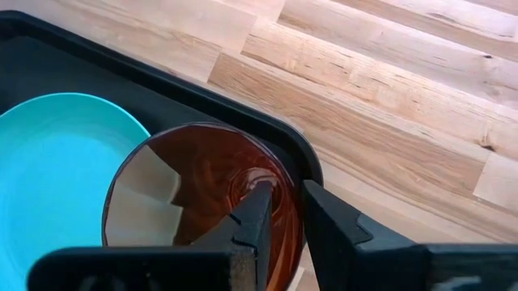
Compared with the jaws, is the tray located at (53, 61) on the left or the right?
left

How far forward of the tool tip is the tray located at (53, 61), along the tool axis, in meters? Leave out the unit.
0.233

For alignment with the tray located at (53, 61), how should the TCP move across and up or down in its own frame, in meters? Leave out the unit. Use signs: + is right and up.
[-0.265, 0.041]

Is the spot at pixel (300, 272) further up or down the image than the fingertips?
down

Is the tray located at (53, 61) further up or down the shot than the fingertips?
up

